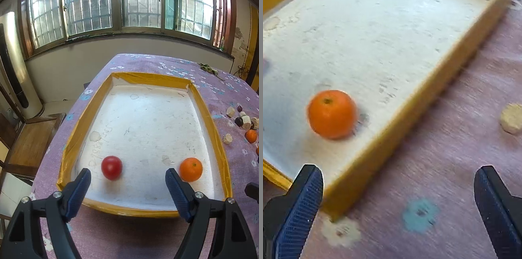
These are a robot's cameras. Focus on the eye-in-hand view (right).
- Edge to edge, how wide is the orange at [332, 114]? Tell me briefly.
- 36 mm, roughly.
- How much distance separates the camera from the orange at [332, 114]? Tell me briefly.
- 188 mm from the camera.
